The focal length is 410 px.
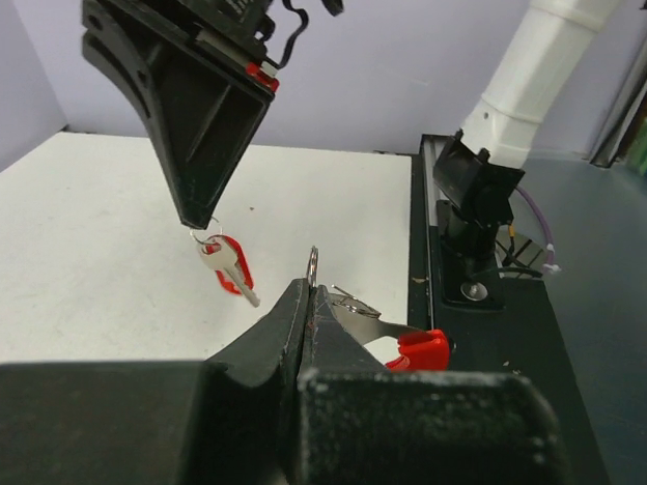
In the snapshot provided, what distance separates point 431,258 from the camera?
1.726ft

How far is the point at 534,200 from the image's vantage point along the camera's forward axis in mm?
620

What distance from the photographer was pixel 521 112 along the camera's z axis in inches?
15.33

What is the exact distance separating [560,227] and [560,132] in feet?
0.743

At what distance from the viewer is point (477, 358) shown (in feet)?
1.359

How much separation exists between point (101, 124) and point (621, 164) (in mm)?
998

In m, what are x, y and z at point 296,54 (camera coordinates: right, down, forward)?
(-0.047, -0.324, 0.700)

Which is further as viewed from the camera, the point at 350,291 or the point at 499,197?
the point at 350,291

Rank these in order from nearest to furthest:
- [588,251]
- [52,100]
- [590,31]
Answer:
[590,31] < [588,251] < [52,100]

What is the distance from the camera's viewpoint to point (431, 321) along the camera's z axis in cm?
45.5

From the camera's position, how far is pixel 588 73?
633 millimetres

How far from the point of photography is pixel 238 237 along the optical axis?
56.2 centimetres

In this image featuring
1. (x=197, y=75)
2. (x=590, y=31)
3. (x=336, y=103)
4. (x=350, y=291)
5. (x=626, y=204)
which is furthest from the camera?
(x=336, y=103)

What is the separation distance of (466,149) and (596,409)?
0.280 metres

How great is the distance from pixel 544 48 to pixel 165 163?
0.340 m

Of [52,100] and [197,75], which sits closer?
[197,75]

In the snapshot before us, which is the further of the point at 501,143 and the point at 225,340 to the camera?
the point at 225,340

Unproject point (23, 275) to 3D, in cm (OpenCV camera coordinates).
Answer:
(-38.2, 4.2, 51.2)

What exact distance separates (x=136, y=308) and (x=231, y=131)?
12.89 inches

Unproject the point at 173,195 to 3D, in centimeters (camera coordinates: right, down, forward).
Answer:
(-8.1, -2.6, 22.1)

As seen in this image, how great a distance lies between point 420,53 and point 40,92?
2.365 ft

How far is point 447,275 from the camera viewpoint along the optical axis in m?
0.494

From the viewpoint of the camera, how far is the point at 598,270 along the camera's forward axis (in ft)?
1.661
